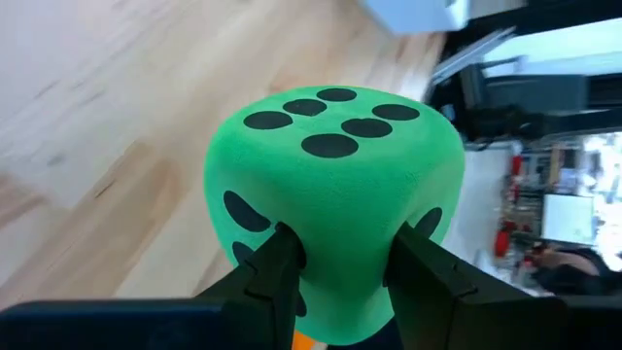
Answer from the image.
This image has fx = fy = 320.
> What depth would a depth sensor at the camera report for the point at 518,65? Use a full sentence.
The z-distance from the camera to the point at 518,65 is 2066 mm.
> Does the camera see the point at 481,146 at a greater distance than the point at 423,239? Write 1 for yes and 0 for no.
1
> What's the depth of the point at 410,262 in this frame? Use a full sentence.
The point at 410,262 sits 79 mm from the camera.
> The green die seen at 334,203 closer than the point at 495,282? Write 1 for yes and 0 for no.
0
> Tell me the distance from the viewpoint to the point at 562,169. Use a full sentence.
Looking through the camera, the point at 562,169 is about 4587 mm away.
